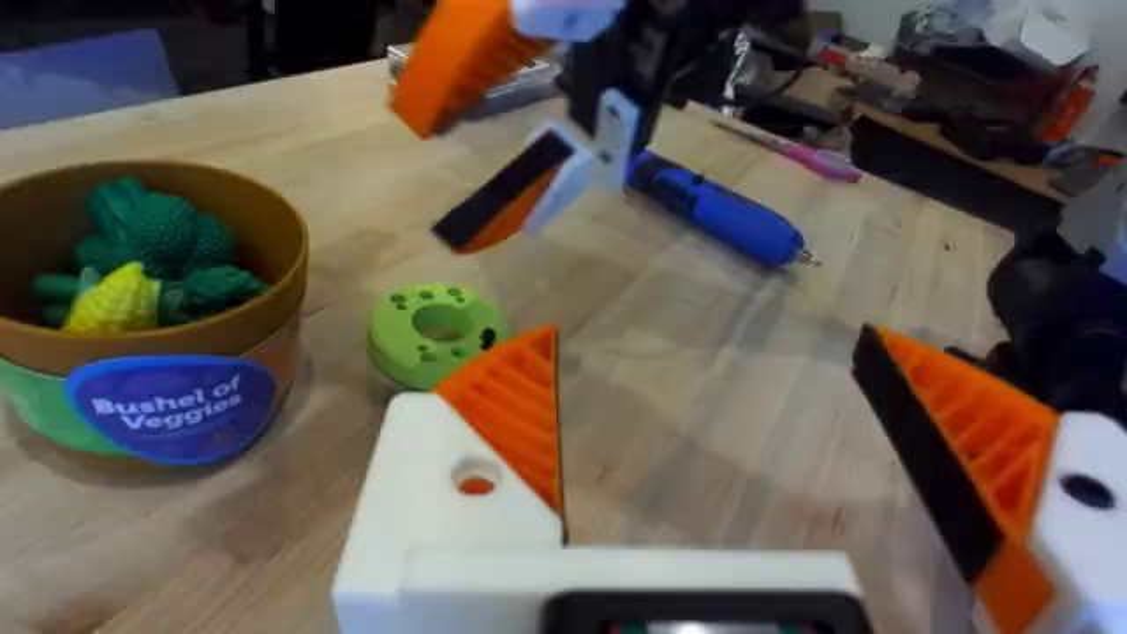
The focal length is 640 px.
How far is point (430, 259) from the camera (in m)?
0.49
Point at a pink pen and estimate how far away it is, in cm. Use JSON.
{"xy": [793, 148], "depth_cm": 86.7}
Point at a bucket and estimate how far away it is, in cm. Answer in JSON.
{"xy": [178, 414], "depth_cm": 26.7}
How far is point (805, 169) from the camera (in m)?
0.83
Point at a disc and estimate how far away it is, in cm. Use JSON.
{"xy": [432, 335], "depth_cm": 41.4}
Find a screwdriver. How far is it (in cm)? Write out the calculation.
Position in the image: (722, 210)
Opposite edges: (707, 232), (728, 190)
Apparent size = sqrt((728 - 707)^2 + (232 - 190)^2) = 47 px
True size: about 4.4 cm
Depth = focal length * true size / apparent size = 640 * 4.4 / 47 = 59.9 cm
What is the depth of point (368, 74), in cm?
75.1
